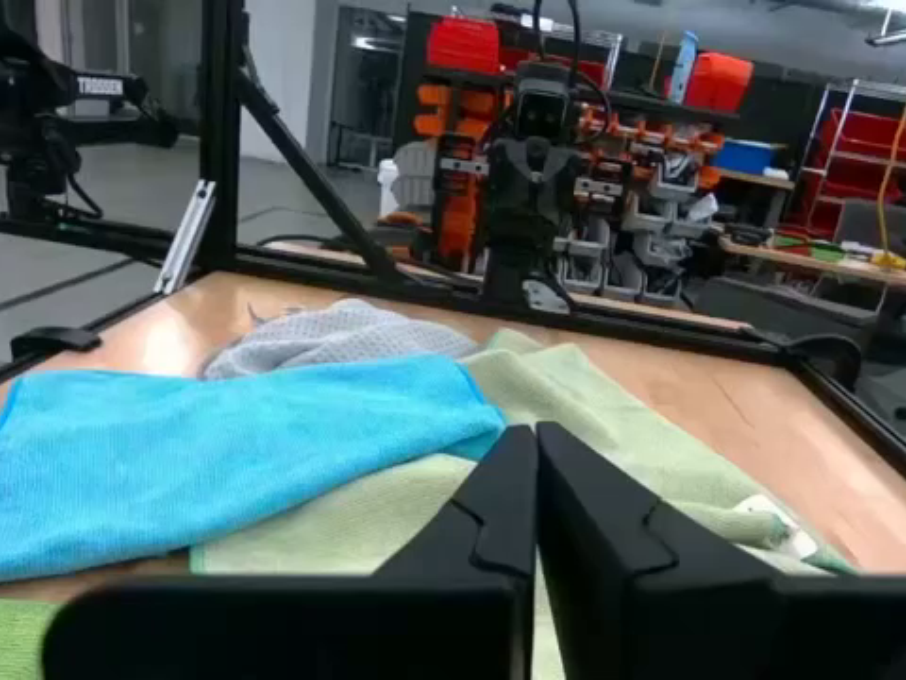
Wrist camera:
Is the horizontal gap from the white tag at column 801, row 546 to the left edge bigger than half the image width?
yes
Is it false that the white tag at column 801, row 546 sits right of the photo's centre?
no
